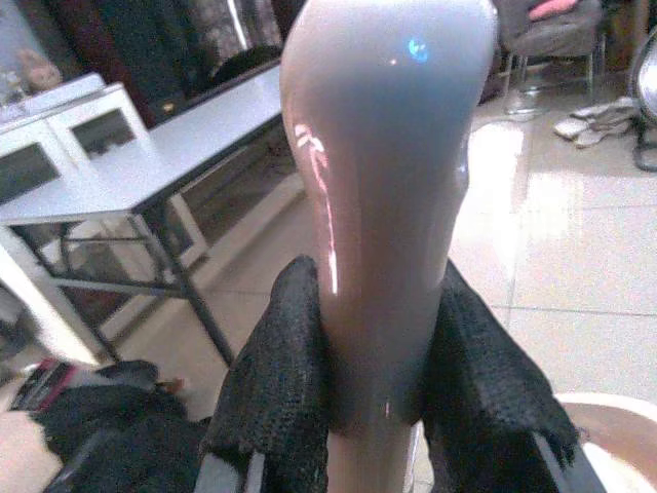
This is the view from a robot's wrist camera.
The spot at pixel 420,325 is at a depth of 6.6 cm.
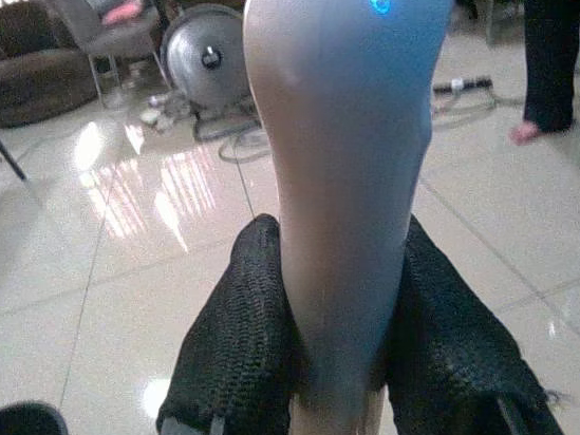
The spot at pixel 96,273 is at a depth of 124.2 cm.
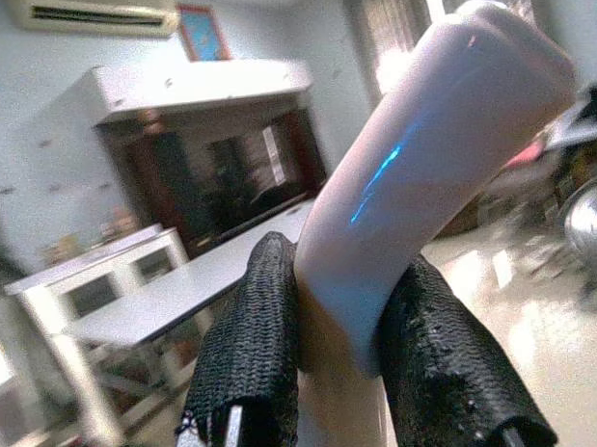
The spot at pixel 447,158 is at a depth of 6.6 cm.
